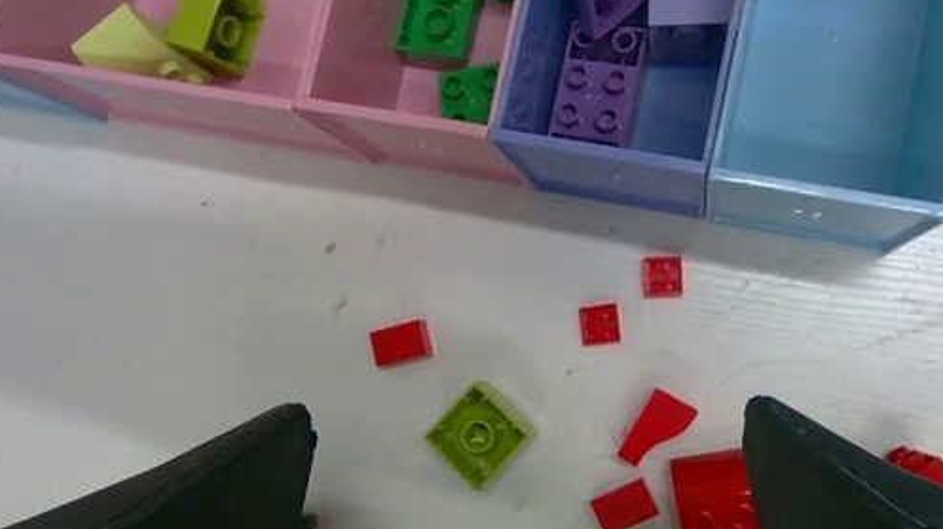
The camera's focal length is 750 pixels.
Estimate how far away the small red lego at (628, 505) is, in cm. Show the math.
Physical size: about 2.3 cm
Endpoints: (598, 519), (651, 496)
Apparent size = sqrt((651 - 598)^2 + (519 - 496)^2) = 58 px
Distance from the camera = focal length * physical size / apparent size = 750 * 2.3 / 58 = 29.7 cm
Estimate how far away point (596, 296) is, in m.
0.319
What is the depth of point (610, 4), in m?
0.296
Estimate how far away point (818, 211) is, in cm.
25.4
